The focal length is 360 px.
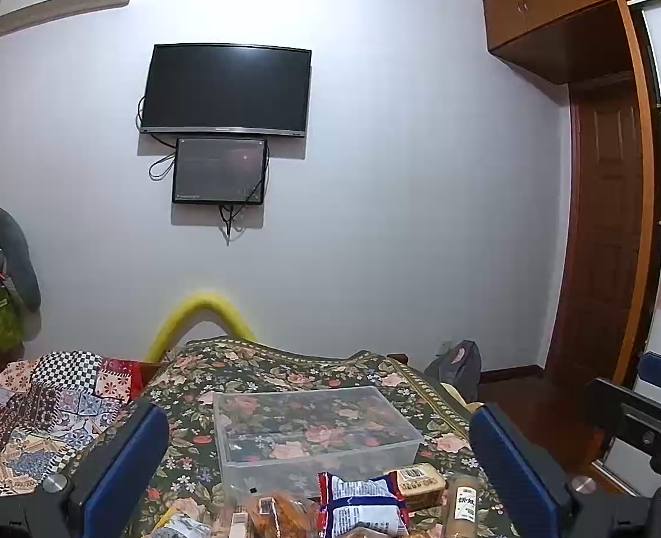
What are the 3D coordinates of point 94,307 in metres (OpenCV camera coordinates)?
(-1.103, 0.158, 1.442)

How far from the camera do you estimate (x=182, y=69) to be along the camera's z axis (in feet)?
4.403

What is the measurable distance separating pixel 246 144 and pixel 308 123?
32.0cm

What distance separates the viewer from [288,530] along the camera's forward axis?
0.261 metres

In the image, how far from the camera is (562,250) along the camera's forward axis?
2.061 m

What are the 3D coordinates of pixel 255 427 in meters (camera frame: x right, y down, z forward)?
(-0.114, 0.237, 0.504)

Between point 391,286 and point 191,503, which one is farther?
point 391,286

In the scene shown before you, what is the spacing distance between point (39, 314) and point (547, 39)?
298.0 cm

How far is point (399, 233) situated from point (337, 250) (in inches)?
13.17

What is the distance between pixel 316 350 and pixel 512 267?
1.277m

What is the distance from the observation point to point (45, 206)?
1309 millimetres

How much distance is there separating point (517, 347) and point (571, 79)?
1867mm

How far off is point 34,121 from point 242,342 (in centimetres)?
157.1

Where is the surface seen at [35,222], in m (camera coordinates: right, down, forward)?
(-1.392, -0.262, 1.302)

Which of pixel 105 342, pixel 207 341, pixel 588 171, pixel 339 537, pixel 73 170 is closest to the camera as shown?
pixel 339 537

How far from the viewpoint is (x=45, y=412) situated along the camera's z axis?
2.361ft

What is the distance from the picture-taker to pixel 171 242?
4.967 ft

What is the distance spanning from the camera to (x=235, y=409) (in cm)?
48.3

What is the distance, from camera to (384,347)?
1867mm

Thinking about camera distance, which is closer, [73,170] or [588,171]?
[73,170]

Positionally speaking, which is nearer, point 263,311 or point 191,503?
point 191,503

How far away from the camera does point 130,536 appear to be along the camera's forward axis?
0.269m

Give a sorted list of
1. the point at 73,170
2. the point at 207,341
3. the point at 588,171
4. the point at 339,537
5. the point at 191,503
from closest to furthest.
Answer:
the point at 339,537 → the point at 191,503 → the point at 207,341 → the point at 73,170 → the point at 588,171
